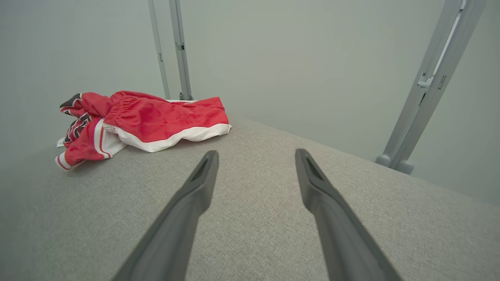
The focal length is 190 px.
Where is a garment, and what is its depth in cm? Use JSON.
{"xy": [156, 118], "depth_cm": 41.9}
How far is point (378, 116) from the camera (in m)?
0.589
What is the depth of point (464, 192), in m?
0.527
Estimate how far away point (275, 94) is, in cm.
77.3
